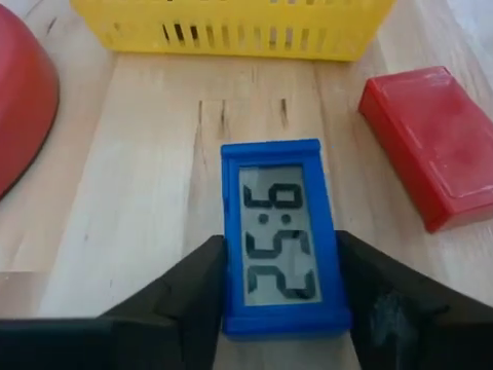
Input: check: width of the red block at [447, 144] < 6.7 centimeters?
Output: yes
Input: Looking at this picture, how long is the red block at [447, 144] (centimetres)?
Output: 5.9 centimeters
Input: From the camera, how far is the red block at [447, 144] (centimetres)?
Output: 10.9 centimeters
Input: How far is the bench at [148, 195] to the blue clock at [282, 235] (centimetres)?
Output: 5.2 centimeters
